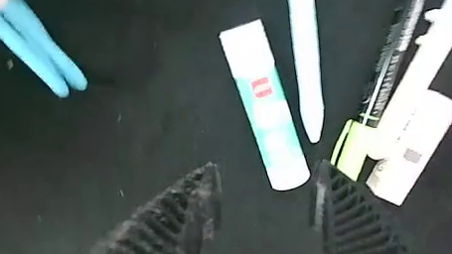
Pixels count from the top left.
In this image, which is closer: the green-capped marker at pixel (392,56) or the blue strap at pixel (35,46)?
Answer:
The blue strap
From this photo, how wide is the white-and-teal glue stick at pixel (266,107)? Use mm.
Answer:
20mm
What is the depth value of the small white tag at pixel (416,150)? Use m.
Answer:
0.244m
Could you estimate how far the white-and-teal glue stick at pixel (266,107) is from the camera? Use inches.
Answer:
8.2in
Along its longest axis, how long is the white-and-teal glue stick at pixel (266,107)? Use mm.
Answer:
82mm
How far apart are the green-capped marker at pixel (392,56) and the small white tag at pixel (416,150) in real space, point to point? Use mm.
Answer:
54mm
